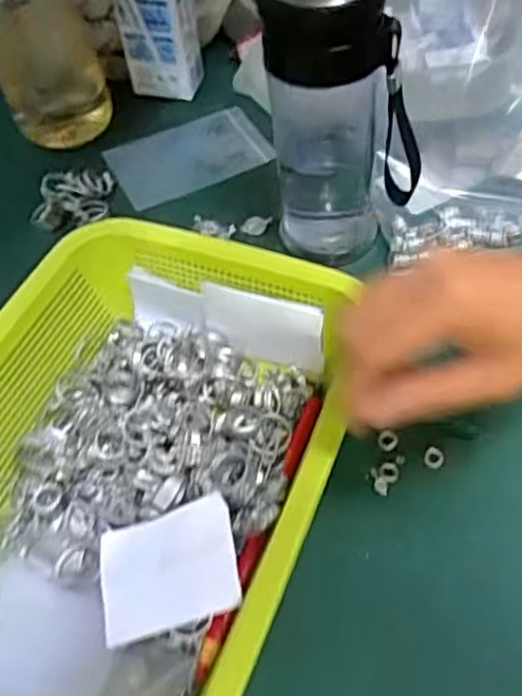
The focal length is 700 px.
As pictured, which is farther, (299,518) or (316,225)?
(316,225)

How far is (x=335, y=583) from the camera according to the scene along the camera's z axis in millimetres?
351

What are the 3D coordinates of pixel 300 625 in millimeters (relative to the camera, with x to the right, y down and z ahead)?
(20, 135, 339)

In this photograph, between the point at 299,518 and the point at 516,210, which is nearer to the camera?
the point at 299,518

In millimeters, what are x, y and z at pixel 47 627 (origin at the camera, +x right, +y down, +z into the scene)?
(-100, 131, 334)

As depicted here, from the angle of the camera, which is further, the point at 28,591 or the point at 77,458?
the point at 77,458

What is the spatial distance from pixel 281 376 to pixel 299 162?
0.494 ft

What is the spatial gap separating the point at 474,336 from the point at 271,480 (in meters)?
0.14

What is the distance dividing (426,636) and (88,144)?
461 mm

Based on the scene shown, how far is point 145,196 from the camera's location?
1.767 ft

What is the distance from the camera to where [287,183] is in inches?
18.73

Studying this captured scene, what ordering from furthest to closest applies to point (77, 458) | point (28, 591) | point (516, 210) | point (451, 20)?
point (451, 20), point (516, 210), point (77, 458), point (28, 591)

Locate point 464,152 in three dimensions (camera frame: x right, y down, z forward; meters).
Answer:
(0.156, -0.149, 0.521)

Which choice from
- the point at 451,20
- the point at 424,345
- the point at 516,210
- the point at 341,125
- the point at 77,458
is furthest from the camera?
the point at 451,20

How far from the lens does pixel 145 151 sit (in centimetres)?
56.6

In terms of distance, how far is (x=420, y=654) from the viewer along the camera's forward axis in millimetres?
332

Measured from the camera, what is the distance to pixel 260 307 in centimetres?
39.5

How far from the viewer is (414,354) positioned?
263mm

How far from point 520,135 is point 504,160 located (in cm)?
3.4

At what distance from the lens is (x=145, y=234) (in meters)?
0.41

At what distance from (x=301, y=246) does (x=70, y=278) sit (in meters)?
0.16

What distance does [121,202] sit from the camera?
543 millimetres

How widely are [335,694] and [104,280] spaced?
26.1cm
